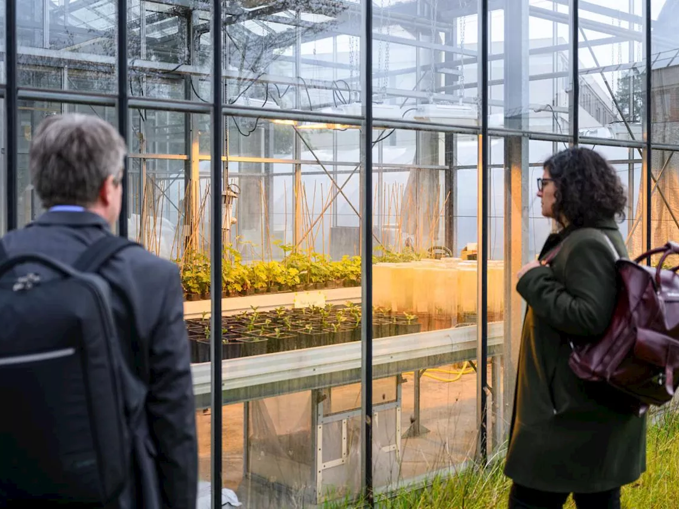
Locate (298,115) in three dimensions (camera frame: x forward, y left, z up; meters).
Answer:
(3.61, 0.17, 0.57)

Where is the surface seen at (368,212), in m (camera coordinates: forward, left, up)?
(3.88, -0.13, 0.19)

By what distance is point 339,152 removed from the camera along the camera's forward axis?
3762 millimetres

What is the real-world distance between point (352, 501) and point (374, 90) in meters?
1.83

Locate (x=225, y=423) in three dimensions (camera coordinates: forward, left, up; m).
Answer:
(3.39, 0.44, -0.66)

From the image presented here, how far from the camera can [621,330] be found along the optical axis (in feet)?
7.96

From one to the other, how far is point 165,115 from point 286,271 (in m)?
0.82

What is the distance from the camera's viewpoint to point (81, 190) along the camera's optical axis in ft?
5.20

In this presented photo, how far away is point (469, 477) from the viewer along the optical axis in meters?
4.05

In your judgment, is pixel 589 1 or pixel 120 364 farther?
pixel 589 1

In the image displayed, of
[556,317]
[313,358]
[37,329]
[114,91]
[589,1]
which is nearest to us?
[37,329]

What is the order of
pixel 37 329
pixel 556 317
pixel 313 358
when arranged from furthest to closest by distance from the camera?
pixel 313 358 → pixel 556 317 → pixel 37 329

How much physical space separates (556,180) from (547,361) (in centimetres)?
54

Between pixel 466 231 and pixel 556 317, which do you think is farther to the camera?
pixel 466 231

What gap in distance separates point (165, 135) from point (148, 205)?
11.2 inches

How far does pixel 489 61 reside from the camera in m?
4.47

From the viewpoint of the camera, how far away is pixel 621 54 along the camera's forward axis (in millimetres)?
5379

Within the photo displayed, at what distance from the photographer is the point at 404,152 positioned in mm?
4086

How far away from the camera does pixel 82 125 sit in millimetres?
1583

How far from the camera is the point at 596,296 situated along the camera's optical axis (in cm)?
243

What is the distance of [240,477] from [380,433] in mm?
786

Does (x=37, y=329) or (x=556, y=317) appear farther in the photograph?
(x=556, y=317)

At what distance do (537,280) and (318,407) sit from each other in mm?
1507
